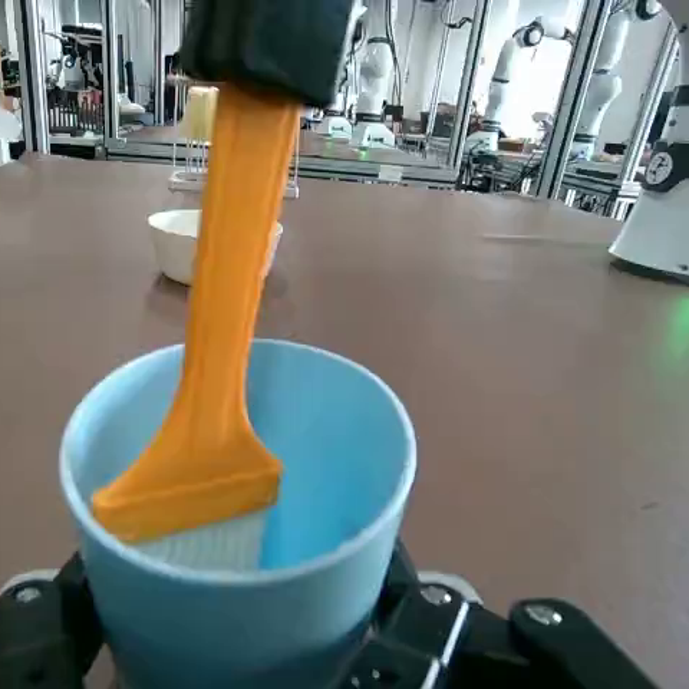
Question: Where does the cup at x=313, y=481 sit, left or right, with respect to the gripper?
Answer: Right.

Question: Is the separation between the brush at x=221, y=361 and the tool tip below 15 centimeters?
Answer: Yep.

